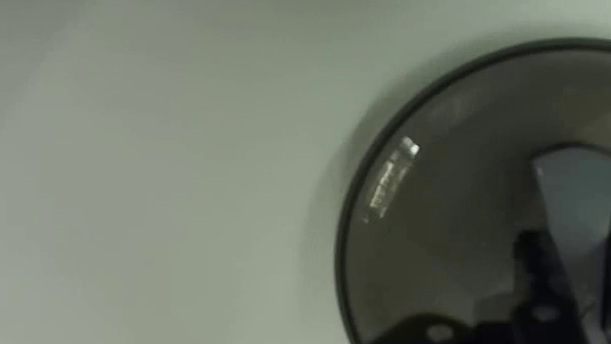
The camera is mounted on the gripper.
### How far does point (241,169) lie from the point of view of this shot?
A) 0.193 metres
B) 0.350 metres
A

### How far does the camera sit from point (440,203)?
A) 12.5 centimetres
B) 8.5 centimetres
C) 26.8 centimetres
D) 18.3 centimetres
D

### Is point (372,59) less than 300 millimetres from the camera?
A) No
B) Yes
B

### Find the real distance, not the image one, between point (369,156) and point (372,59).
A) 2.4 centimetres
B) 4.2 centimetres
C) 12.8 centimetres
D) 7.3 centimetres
A

